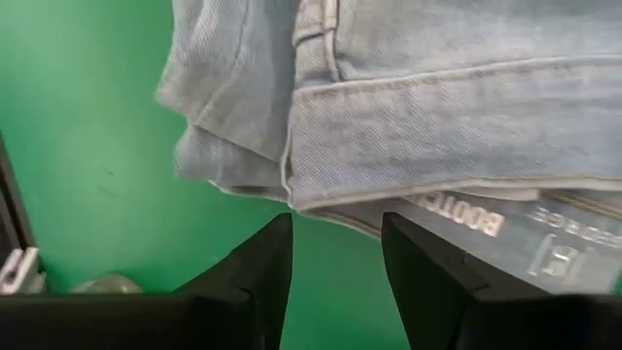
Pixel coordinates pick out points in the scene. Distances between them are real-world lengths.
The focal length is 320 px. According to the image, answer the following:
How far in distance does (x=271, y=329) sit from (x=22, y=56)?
0.22 metres

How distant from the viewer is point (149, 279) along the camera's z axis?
0.656 feet

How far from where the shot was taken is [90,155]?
19.0 centimetres

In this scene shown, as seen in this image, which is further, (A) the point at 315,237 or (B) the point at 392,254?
(A) the point at 315,237

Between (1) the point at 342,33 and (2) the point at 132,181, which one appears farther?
(2) the point at 132,181

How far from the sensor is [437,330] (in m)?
0.07

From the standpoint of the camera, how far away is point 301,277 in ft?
0.61

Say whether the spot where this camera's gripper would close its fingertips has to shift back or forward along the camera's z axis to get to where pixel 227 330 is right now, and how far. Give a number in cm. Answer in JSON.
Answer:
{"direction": "back", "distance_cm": 6.3}

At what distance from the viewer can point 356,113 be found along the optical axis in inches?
4.44

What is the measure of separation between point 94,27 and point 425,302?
21.2 cm

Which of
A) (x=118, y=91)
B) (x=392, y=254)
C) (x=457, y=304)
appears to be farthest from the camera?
(x=118, y=91)

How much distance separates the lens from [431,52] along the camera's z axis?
11.3 centimetres

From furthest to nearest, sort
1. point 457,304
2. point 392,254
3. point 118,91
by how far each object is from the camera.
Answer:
point 118,91
point 392,254
point 457,304

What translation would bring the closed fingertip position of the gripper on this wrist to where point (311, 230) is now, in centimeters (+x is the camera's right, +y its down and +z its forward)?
(-0.9, 1.3, 7.1)

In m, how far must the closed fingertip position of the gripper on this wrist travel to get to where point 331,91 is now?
0.05

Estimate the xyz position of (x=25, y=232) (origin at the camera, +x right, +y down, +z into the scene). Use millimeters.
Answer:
(-187, 38, 207)

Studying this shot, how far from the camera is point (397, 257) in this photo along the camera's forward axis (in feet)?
0.32

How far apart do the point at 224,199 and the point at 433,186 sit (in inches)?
4.60

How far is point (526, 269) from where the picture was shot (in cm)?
13.4

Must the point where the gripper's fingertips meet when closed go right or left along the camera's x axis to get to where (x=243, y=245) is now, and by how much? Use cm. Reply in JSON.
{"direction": "left", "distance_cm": 2.7}

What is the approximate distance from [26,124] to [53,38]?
0.06 m

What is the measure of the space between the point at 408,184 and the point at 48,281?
0.24 m

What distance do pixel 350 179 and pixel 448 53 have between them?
5.7cm

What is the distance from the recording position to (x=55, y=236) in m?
0.20

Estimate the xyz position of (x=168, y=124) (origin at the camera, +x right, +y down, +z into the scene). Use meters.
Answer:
(-0.080, -0.029, 0.180)

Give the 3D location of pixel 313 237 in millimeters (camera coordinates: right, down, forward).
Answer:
(3, 35, 181)

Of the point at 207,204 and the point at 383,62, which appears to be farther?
the point at 207,204
